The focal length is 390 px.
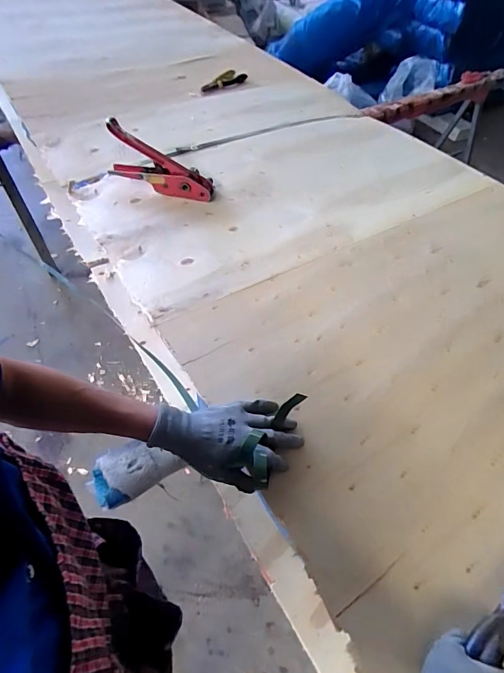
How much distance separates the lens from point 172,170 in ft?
2.906

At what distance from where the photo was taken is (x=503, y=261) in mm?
818

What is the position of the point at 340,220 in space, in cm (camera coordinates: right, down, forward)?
(20.3, -26.5, 89.6)

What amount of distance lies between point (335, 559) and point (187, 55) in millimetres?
1798

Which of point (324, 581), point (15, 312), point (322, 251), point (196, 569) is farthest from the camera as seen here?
point (15, 312)

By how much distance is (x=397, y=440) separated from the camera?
57.7cm

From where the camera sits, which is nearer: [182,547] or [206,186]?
[206,186]

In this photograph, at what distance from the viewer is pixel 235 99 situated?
1.278 metres

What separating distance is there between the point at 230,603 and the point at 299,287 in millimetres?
1112

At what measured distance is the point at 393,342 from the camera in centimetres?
66.2

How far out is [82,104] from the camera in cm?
117.4

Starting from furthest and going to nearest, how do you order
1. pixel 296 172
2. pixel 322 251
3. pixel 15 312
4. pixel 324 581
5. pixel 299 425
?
1. pixel 15 312
2. pixel 296 172
3. pixel 322 251
4. pixel 299 425
5. pixel 324 581

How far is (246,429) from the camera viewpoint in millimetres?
520

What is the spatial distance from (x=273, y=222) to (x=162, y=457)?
1.865 ft

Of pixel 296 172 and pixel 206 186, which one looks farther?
pixel 296 172

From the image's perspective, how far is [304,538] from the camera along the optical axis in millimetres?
497

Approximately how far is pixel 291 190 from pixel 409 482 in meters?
0.708

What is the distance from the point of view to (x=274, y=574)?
73.6 centimetres

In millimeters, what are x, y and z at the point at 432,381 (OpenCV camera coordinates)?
(292, 73, 633)

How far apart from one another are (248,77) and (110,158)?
2.243 ft

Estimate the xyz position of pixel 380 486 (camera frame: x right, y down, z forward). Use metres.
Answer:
(0.179, 0.209, 0.544)

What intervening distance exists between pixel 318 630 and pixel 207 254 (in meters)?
0.729
